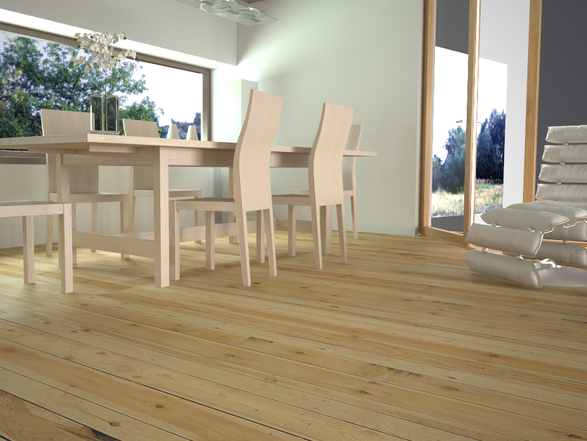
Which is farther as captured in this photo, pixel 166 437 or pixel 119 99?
pixel 119 99

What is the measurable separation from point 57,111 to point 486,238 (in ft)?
9.80

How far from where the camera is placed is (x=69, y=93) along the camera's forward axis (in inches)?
202

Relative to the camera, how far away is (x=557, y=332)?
212 cm

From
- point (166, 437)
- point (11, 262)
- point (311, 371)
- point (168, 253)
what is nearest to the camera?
point (166, 437)

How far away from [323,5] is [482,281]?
3.66 m

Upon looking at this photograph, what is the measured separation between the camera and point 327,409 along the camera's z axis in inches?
56.4

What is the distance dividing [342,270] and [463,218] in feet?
5.13

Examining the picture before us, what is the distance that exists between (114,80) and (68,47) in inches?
21.8

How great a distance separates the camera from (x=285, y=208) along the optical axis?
610cm

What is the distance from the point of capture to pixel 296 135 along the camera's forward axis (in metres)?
5.96

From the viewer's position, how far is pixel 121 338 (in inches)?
79.8

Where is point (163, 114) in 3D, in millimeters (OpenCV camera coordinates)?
(-1403, -1147, 6071)

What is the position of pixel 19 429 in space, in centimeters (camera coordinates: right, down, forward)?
(-64, 48, 132)

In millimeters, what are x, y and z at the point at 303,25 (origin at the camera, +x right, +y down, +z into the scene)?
(106, -2028, 5811)

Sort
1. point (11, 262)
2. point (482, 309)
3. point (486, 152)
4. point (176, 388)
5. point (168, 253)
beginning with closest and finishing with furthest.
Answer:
point (176, 388)
point (482, 309)
point (168, 253)
point (11, 262)
point (486, 152)

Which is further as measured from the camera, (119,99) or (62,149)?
(119,99)

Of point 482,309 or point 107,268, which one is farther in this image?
point 107,268

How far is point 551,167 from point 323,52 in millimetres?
2559

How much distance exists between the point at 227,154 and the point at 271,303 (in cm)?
104

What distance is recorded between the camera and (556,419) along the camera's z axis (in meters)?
1.38

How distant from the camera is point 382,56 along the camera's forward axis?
5331 mm

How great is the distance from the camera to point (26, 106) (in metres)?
4.82
